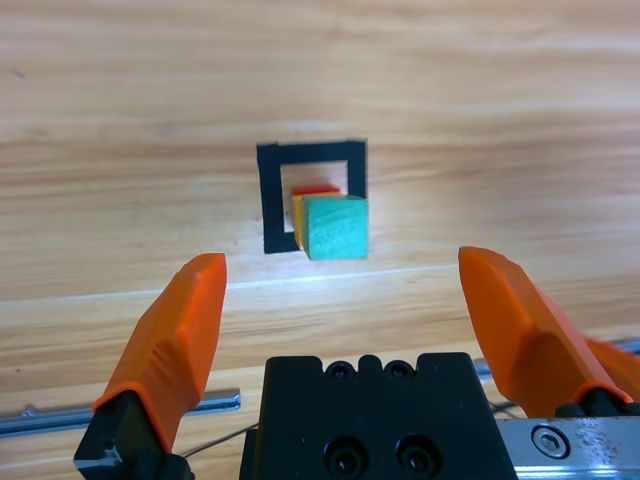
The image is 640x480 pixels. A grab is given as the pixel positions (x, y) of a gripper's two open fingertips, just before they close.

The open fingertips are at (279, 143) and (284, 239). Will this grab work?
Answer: No

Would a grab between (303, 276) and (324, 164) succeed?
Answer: Yes

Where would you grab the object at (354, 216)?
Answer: [[316, 270], [325, 173]]

